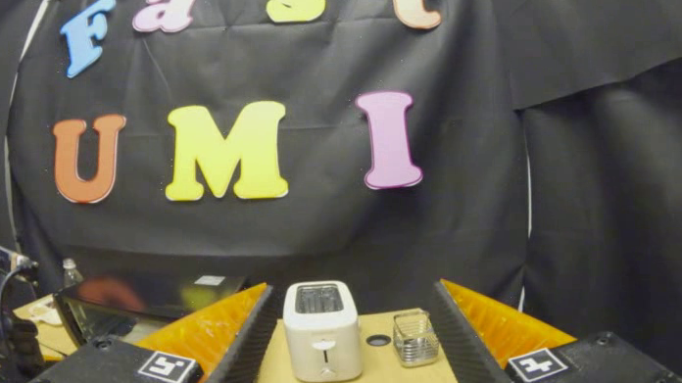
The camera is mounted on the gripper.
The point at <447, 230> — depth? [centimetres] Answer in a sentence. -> The distance between the lens and the point at <447, 230> is 88.1 centimetres.
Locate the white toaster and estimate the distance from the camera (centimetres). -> <320, 332>, 46.8 centimetres
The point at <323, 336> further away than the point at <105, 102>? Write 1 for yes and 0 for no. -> 0
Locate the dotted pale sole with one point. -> I can't find the dotted pale sole in this picture.
